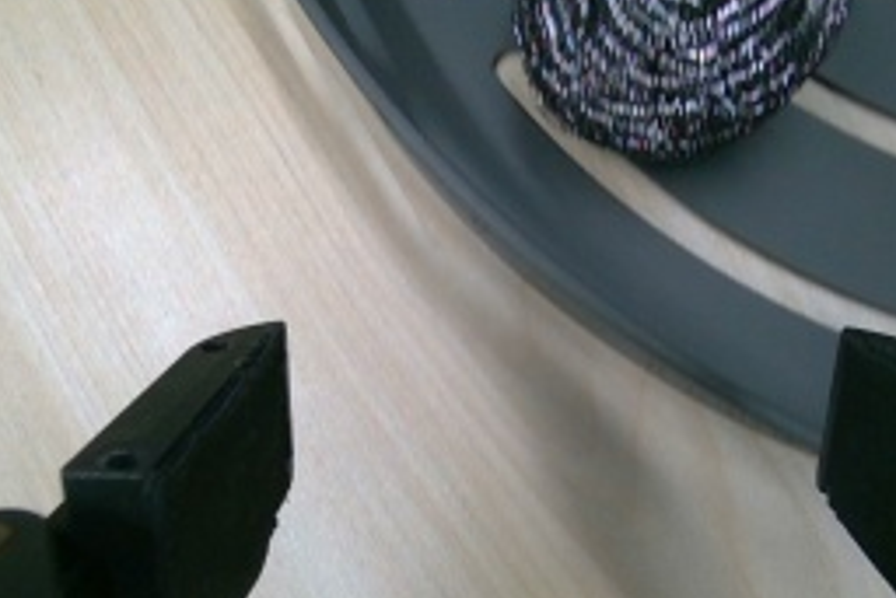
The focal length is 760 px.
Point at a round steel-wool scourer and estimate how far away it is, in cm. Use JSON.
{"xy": [680, 8], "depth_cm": 13.1}
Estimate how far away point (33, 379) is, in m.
0.173
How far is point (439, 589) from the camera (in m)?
0.165
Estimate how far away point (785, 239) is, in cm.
16.4
